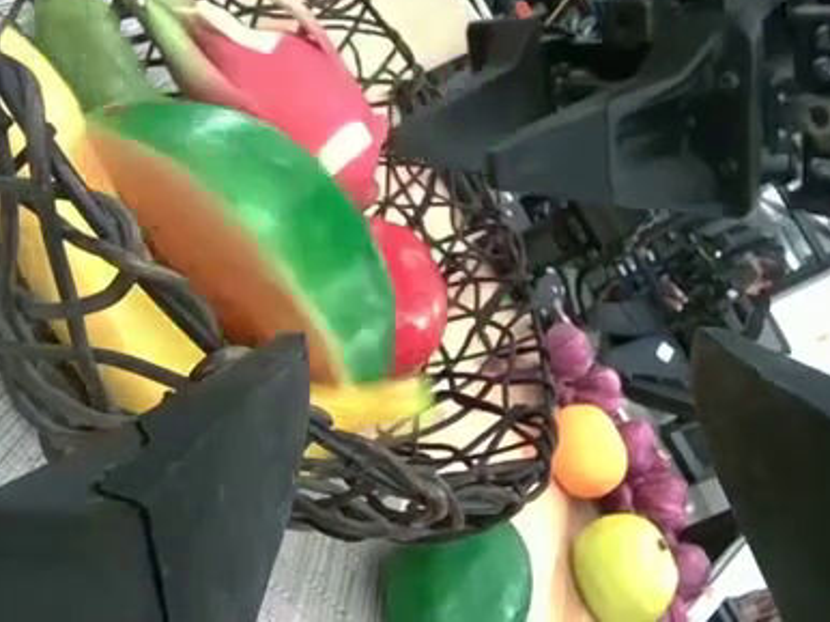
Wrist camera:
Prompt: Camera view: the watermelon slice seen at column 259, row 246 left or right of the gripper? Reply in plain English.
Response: Measured against the claw, the watermelon slice seen at column 259, row 246 lies left.

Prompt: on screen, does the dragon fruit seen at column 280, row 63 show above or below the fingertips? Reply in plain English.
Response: The dragon fruit seen at column 280, row 63 appears above the fingertips in the image.

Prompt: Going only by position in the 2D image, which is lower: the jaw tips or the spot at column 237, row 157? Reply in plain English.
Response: In the 2D image, the jaw tips appear lower than the spot at column 237, row 157.

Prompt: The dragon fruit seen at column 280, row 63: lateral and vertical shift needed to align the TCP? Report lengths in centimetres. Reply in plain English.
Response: Centering the claw on the dragon fruit seen at column 280, row 63 means moving it 7.7 centimetres left and 2.6 centimetres up.

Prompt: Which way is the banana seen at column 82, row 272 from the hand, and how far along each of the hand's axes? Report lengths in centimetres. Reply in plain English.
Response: To touch the banana seen at column 82, row 272, the robot must shift its gripper 8.2 centimetres left, 0.2 centimetres up and 3.3 centimetres forward.

